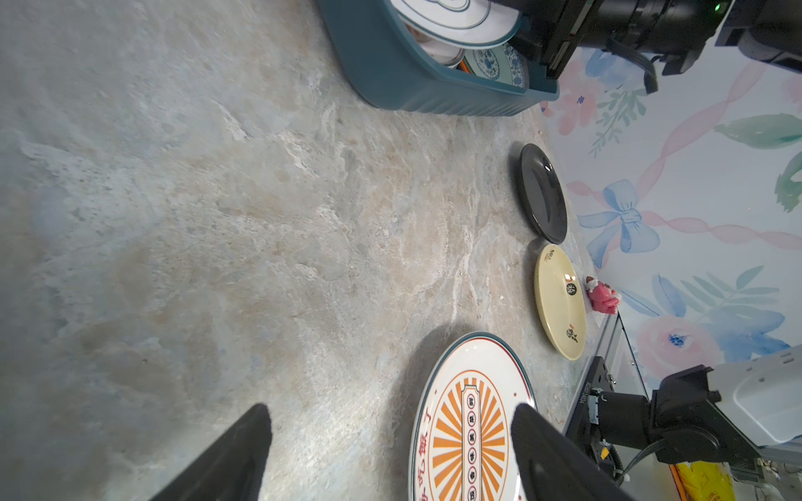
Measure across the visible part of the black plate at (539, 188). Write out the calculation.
True span ≈ 14.6 cm
Opposite edges: (524, 146), (558, 244)
Span in the image = √((558 − 524)² + (244 − 146)²) = 104 px
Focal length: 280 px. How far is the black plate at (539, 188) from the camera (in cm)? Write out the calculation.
Depth = focal length × true span ÷ span in the image = 280 × 14.6 ÷ 104 = 39.3 cm
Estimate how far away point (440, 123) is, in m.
0.311
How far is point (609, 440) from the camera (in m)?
0.378
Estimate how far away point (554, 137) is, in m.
0.607
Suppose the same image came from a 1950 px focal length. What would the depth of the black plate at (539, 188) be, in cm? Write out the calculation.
Depth = focal length × true span ÷ span in the image = 1950 × 14.6 ÷ 104 = 273.8 cm
